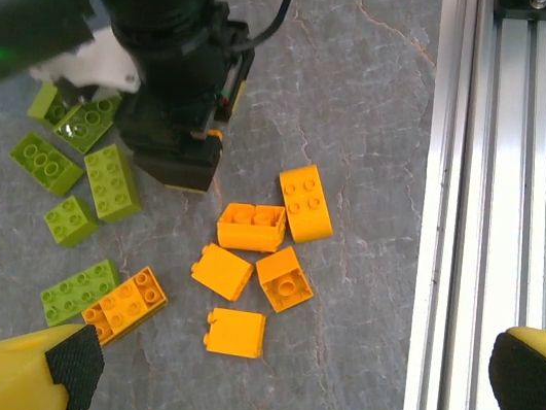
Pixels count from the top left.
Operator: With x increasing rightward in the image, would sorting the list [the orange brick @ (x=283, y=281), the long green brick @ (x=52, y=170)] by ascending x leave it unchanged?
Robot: no
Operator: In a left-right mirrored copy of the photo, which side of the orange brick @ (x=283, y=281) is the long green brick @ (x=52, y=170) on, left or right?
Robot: right
